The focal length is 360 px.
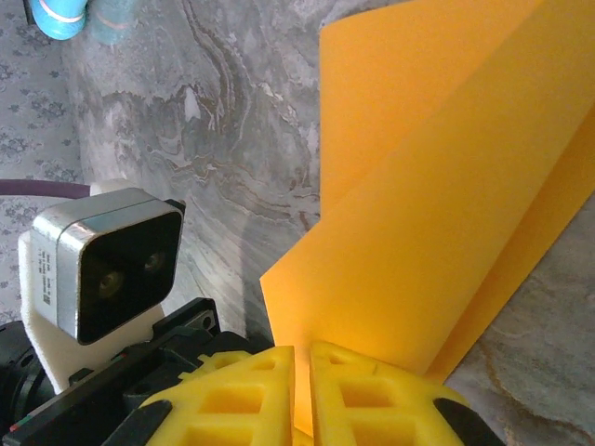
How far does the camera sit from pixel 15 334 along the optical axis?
193 millimetres

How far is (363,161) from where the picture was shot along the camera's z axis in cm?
9.9

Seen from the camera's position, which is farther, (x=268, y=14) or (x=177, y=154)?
(x=177, y=154)

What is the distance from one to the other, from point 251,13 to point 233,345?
13.1 centimetres

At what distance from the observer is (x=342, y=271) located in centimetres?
8.7

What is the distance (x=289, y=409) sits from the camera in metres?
0.067

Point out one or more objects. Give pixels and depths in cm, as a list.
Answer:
- sheet (438, 214): 7.5 cm

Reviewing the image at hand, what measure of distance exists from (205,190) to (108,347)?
0.091 metres

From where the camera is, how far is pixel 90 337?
0.381 feet

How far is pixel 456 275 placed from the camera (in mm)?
76

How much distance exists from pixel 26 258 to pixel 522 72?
13.9cm

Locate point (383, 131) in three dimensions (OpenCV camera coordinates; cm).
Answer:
(2.1, -2.3, 9.2)

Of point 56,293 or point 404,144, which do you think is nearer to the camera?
point 404,144

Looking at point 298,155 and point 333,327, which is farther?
point 298,155

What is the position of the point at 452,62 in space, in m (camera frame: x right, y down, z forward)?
(0.032, -0.033, 0.075)

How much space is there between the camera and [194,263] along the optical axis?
9.27 inches

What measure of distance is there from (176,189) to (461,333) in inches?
7.99

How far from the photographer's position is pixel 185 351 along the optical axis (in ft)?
0.473
